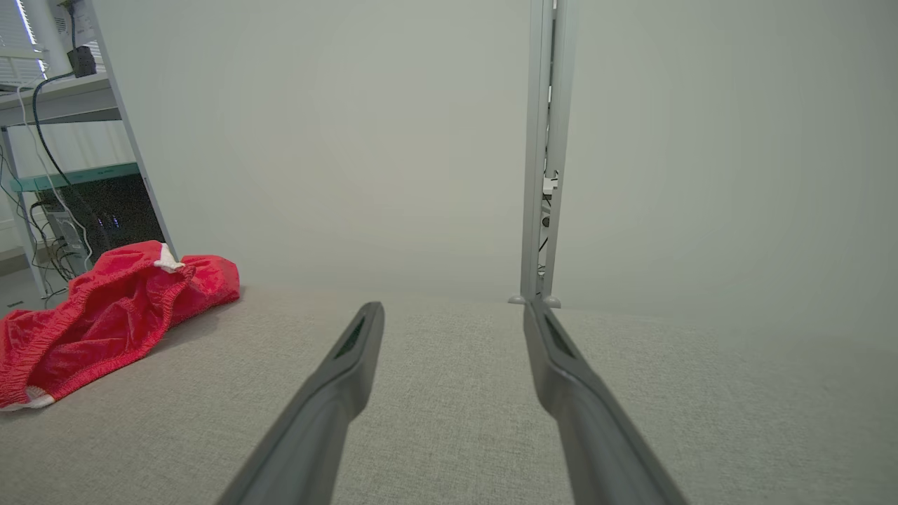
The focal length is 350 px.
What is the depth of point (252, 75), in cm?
69.2
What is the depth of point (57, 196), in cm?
103.8
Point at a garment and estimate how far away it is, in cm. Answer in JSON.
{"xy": [90, 322], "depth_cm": 33.3}
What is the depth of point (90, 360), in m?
0.330
